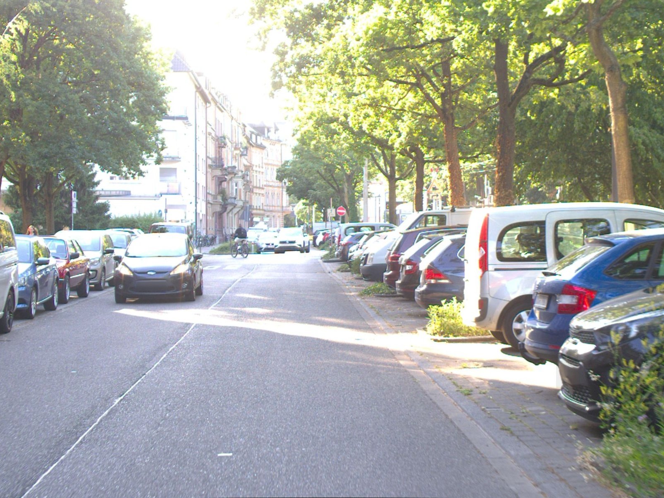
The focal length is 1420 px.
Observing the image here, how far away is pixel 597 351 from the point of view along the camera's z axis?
1009cm

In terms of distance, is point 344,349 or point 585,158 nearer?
point 344,349

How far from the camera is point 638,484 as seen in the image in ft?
25.3

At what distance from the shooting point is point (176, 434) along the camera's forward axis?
10.7m

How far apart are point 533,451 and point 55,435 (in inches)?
141

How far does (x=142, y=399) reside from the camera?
1282cm

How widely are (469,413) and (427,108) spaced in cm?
3271

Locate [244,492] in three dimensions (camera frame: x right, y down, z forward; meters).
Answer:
(-0.51, 1.41, 8.26)

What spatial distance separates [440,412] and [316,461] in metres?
2.85

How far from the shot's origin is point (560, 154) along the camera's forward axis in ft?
172

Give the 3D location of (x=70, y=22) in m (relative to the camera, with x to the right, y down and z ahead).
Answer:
(-9.69, -8.36, 52.61)

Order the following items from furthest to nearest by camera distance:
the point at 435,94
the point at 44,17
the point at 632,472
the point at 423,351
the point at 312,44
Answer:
the point at 44,17 → the point at 435,94 → the point at 312,44 → the point at 423,351 → the point at 632,472

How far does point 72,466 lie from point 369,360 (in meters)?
8.17

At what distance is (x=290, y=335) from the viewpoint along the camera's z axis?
68.9 feet

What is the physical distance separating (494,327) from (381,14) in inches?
753

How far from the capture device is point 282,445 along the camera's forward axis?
1005 cm

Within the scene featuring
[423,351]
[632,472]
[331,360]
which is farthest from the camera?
[423,351]

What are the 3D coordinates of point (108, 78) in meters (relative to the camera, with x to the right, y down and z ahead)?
(-9.05, -6.84, 57.29)

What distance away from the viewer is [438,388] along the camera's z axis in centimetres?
1399

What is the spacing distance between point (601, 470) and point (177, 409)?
4826mm

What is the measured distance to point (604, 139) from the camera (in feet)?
152

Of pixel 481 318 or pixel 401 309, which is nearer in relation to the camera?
pixel 481 318

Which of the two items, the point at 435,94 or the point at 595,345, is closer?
the point at 595,345
